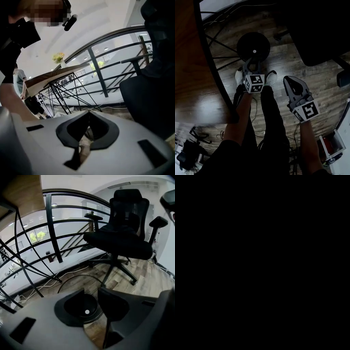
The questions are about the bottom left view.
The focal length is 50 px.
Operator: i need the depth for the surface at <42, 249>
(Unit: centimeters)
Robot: 150 centimeters from the camera.
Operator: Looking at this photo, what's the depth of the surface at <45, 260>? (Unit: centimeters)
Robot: Maybe 165 centimeters.
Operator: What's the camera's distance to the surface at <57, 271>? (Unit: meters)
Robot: Depth: 0.60 meters.
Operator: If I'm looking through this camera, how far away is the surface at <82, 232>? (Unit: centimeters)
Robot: About 68 centimeters from the camera.
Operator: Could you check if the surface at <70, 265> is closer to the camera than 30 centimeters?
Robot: no
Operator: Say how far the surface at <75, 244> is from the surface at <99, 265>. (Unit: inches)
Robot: Approximately 70 inches.
